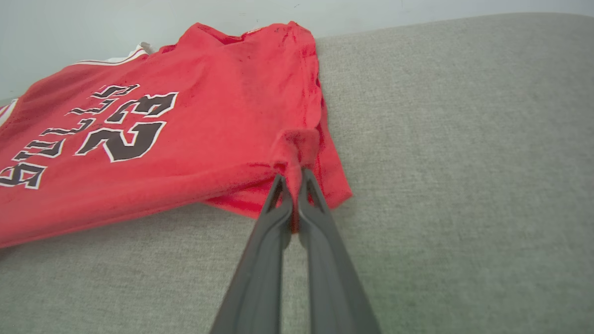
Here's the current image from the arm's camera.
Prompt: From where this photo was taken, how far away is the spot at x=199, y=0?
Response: approximately 38.3 cm

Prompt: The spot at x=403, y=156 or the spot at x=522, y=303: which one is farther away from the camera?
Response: the spot at x=403, y=156

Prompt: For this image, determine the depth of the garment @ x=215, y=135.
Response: approximately 18.0 cm

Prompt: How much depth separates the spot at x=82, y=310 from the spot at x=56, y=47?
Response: approximately 31.8 cm

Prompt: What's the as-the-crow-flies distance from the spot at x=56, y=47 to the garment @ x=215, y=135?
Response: approximately 54.4 cm

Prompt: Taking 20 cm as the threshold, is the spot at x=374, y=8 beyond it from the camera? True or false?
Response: true

